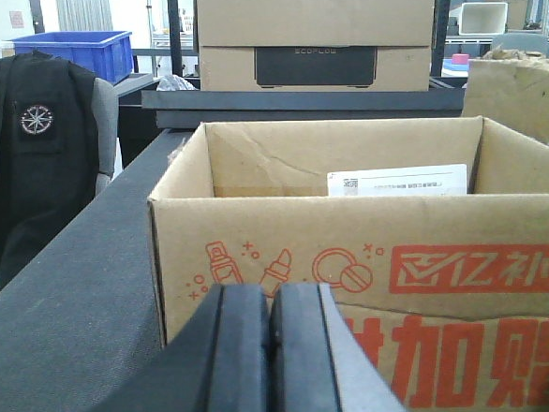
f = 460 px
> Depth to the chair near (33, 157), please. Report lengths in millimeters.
1063
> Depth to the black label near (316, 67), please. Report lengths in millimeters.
939
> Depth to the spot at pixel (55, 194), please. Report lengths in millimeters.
1075
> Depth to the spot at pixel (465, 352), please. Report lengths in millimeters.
220
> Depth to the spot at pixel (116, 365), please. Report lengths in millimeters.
324
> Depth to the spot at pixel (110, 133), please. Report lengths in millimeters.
1172
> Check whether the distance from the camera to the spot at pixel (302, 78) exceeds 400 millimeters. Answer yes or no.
Yes
